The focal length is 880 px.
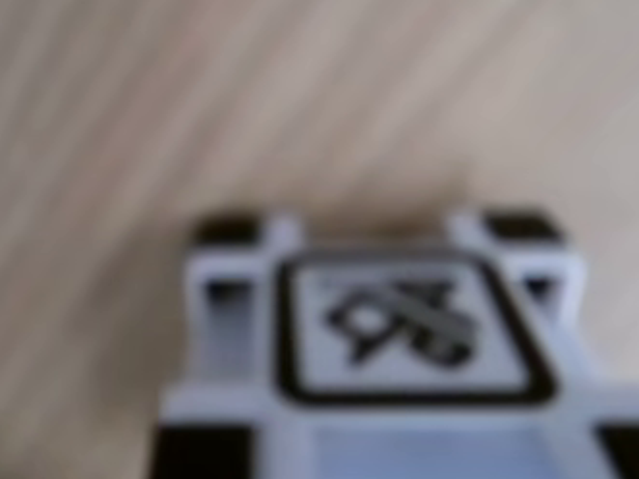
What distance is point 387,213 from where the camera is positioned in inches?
5.33

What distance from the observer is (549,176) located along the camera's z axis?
0.441 feet

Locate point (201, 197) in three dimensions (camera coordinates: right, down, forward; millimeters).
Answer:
(-17, -6, 130)

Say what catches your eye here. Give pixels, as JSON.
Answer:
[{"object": "held cube", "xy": [427, 450]}]

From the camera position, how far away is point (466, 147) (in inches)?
5.17

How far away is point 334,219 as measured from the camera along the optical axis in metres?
0.135

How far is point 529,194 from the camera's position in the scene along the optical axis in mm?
136

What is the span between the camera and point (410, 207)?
0.135 metres

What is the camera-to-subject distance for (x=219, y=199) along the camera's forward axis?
131mm

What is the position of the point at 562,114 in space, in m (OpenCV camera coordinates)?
(0.037, -0.019, 0.130)

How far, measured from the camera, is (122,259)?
0.133 m
